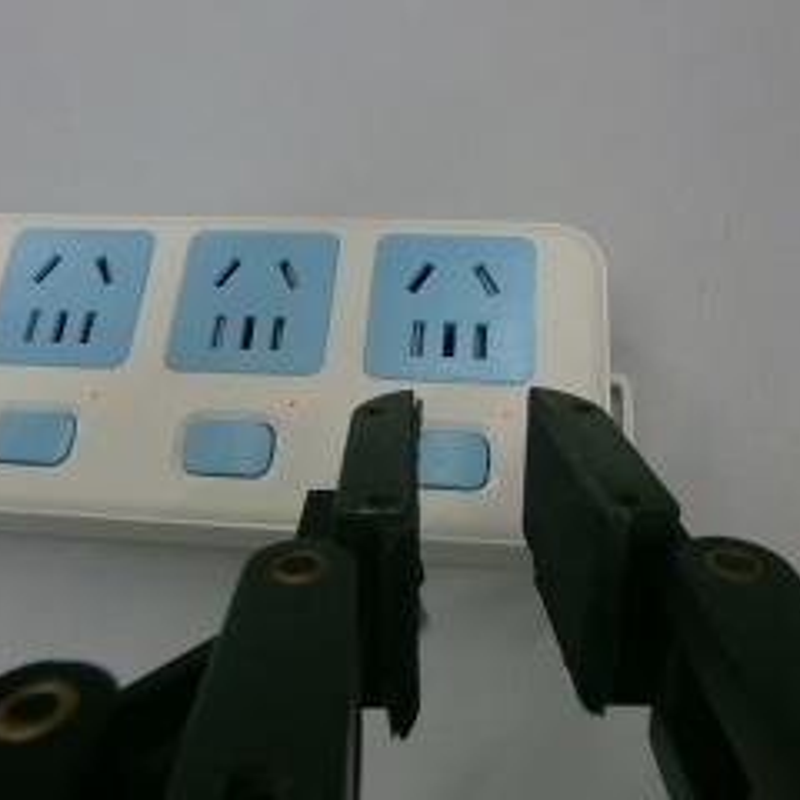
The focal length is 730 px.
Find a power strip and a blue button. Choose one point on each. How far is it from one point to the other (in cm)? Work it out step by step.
Power strip: at (111, 371), depth ≈ 15.2 cm
Blue button: at (31, 435), depth ≈ 14.8 cm
Gap in the image plane ≈ 2.0 cm
Depth gap = 15.2 - 14.8 = 0.4 cm
Straight-line distance = √(gap in the image plane² + depth gap²) = √(2.0² + 0.4²) = 2.0 cm
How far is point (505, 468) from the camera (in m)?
0.138
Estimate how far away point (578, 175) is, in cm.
19.9
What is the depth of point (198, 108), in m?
0.218
